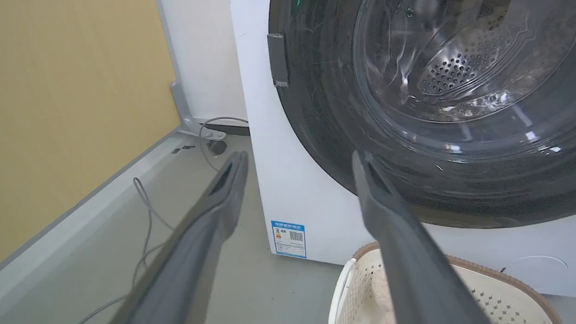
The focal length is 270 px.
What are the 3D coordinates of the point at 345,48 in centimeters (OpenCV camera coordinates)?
(7.0, -14.1, 31.5)

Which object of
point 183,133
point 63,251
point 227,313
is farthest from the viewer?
point 183,133

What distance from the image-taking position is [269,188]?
0.488 m

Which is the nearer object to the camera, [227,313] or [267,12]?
[267,12]

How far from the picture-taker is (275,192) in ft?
1.606

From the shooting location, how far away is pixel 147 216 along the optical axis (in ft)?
2.616

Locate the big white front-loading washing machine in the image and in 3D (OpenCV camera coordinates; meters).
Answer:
(265,181), at (-0.040, 0.035, 0.480)

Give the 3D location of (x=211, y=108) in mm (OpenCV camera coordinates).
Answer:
(-312, -221, 1089)

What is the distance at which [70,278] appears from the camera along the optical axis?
2.154 feet

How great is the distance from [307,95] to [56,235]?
0.791 m

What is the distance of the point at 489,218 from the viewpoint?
0.352 m

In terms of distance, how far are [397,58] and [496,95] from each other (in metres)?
0.145

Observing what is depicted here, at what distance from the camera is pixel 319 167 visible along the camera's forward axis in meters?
0.427

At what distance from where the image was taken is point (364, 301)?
48.7 cm

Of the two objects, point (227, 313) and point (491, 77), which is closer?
point (491, 77)

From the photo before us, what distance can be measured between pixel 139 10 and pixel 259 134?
70.6 cm

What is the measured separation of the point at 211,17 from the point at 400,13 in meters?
0.754

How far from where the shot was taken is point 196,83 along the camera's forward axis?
3.408 ft
